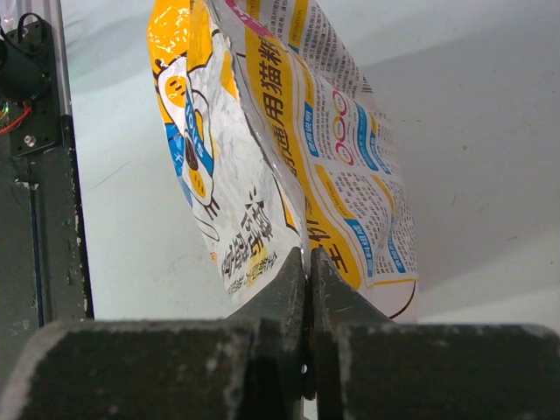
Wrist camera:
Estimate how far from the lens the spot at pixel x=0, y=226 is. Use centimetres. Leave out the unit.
50.7
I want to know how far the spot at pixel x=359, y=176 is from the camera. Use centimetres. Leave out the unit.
24.1
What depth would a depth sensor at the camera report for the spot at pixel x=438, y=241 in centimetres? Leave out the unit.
37.5
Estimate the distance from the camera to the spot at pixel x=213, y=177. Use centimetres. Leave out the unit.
22.5
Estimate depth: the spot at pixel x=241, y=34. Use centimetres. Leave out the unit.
19.3
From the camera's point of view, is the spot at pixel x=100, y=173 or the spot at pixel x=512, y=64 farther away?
spot at pixel x=100, y=173
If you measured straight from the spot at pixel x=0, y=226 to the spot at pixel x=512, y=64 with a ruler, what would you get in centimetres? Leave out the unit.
64.9
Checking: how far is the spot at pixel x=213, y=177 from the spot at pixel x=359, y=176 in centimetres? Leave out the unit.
9.2
